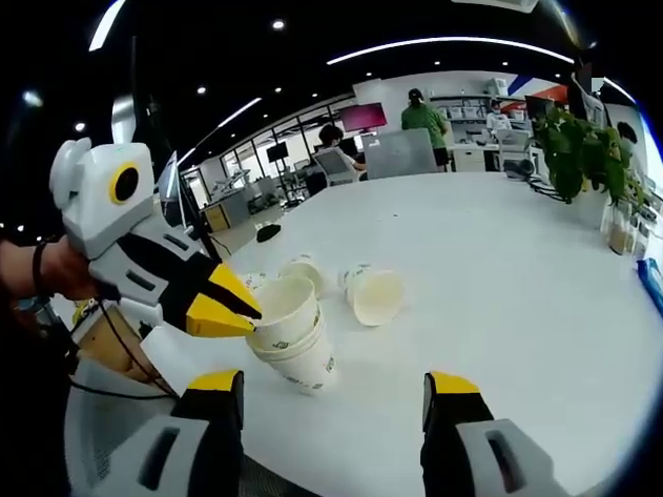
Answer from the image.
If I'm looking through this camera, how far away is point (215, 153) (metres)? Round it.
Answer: about 5.06 m
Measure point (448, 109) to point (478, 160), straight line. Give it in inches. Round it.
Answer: about 92 in
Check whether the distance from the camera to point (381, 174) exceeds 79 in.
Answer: no
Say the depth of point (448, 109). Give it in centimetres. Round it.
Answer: about 341 cm
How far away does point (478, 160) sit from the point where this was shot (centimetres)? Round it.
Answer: about 205 cm
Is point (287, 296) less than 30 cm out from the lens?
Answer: yes
